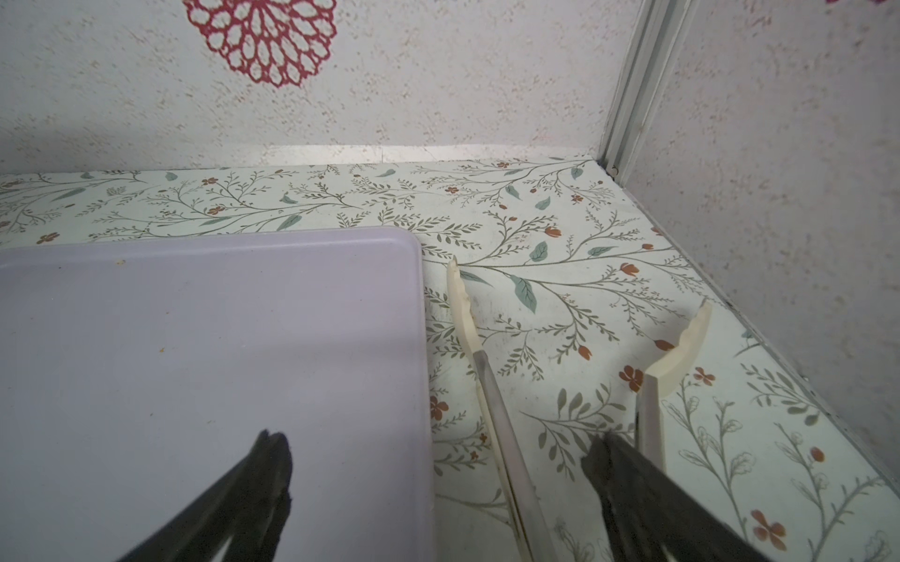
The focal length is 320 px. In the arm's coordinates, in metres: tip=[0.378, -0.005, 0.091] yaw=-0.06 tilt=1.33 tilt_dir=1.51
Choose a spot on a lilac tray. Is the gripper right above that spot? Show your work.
Lilac tray: at (195, 364)
Where the gripper would land: (447, 529)
Offset right in the picture ≈ -0.163 m
Offset up in the picture ≈ 0.083 m
Picture right, in the arm's axes = (cos(yaw), sin(yaw)) = (cos(-0.06), sin(-0.06)) = (0.998, -0.060)
Picture up, in the arm's axes = (-sin(yaw), cos(yaw)) = (0.060, 0.998)
Move = offset right × picture right + offset up × picture up = -0.163 × (0.998, -0.060) + 0.083 × (0.060, 0.998) = (-0.158, 0.093) m
New position = tip + move = (0.378, -0.005) + (-0.158, 0.093) = (0.220, 0.088) m
Distance to move = √((-0.158)² + 0.093²) = 0.183 m
Lined up (within 0.02 m)? 0.183 ≥ 0.02, so no
